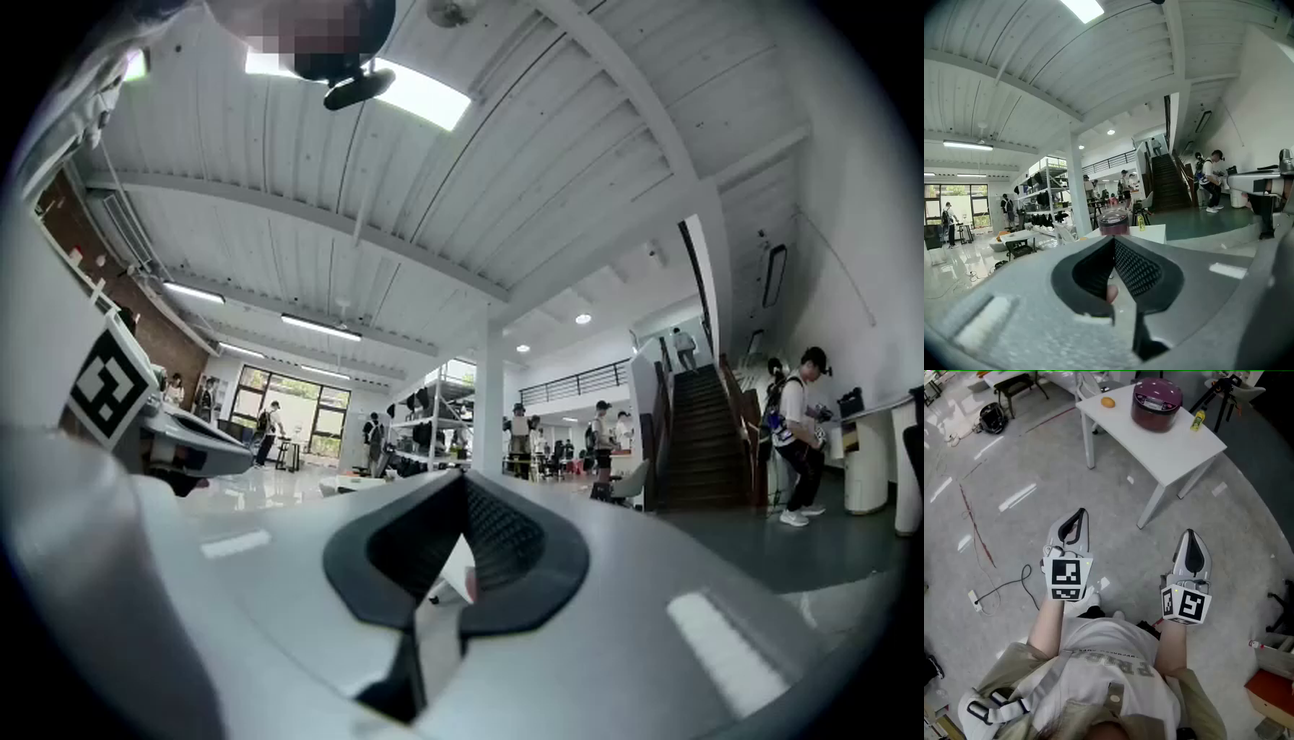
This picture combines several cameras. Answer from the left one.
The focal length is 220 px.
Nearer to camera: the spot at (489, 236), or the spot at (303, 351)?
The spot at (489, 236).

Depth comparison between the spot at (411, 344) and the spot at (638, 302): which is farther?
The spot at (638, 302).

Compute the depth of the spot at (450, 322) in camera coordinates.
10.3 ft.

